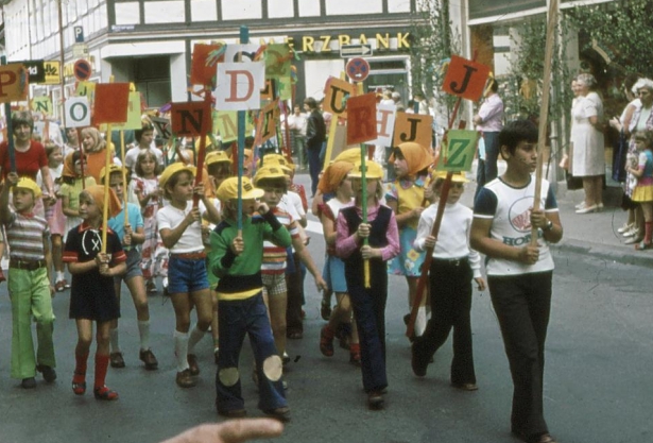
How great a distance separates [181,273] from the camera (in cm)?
865

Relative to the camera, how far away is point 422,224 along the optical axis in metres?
8.54

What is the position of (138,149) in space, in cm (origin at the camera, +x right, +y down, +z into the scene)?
(-242, -93, 1608)

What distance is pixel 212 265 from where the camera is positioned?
7.44 meters

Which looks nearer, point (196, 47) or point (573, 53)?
point (196, 47)

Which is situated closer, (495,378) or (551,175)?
(495,378)

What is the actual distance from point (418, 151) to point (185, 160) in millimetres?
4846

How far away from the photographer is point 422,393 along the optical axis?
7781 mm

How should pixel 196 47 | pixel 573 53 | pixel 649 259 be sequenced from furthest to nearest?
pixel 573 53 > pixel 649 259 > pixel 196 47

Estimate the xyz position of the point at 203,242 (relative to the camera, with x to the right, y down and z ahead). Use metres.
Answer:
(-0.83, 0.14, 8.40)

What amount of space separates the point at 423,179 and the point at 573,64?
9661 millimetres

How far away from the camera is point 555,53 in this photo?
17921mm

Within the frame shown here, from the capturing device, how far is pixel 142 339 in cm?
903

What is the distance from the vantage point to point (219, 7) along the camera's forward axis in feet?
113

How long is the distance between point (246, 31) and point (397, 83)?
78.5ft

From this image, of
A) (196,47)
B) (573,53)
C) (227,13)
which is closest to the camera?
(196,47)

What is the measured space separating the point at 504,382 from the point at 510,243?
1692mm

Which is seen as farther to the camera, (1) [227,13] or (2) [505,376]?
(1) [227,13]

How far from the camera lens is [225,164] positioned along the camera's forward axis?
30.0 ft

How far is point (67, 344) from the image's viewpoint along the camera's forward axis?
395 inches

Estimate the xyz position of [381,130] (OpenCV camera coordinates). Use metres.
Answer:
(0.46, -0.76, 10.43)

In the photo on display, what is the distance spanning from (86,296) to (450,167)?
2.55 m

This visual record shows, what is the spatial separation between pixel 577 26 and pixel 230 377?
33.9ft
